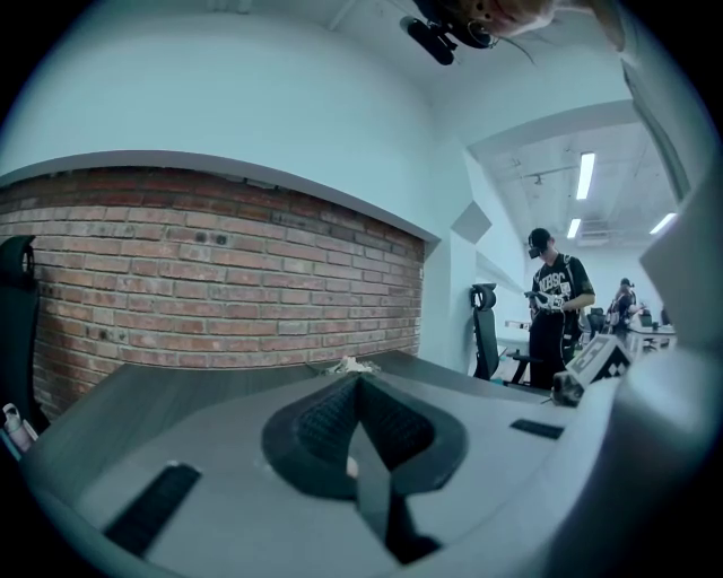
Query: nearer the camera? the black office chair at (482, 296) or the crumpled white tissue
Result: crumpled white tissue
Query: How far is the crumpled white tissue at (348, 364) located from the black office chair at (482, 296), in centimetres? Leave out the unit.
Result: 89.7
